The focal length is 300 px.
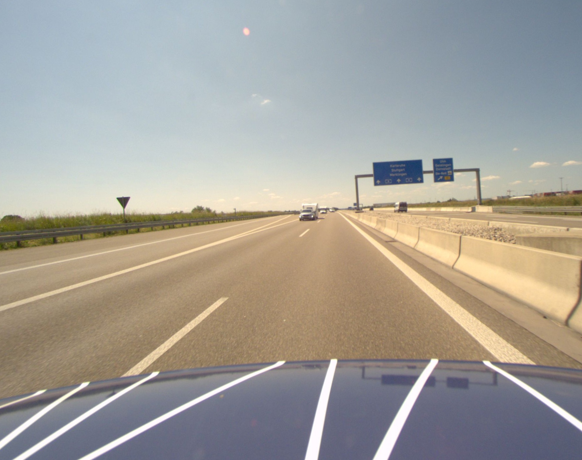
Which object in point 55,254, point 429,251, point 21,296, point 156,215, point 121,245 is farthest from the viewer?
point 156,215

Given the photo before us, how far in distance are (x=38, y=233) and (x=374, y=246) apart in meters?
18.8

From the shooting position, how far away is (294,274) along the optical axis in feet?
25.5

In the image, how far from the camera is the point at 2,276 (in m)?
10.3

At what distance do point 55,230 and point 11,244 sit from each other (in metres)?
6.19

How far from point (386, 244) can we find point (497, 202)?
144 feet

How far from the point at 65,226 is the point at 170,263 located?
716 inches

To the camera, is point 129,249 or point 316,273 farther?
point 129,249

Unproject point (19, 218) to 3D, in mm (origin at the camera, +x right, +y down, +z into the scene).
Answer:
(-18431, -944, 23762)

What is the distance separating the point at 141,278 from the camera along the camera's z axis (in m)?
8.58

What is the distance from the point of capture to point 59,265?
1169 cm

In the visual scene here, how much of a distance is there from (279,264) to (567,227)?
54.4 feet

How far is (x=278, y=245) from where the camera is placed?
14.3 metres

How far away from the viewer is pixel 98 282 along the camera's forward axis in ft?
27.5

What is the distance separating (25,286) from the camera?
8.52 m

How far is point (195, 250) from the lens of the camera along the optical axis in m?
14.0

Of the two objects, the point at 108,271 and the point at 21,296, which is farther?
the point at 108,271

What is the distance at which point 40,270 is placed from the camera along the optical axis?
11.0 m

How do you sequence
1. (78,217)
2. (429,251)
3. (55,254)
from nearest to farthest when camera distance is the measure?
(429,251) < (55,254) < (78,217)

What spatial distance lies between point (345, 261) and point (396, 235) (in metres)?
5.61

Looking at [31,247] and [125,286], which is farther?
[31,247]

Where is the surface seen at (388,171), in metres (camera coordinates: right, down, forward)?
(17.54, -10.36, 50.01)

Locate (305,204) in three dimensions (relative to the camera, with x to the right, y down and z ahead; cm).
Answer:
(267, -413, 4684)
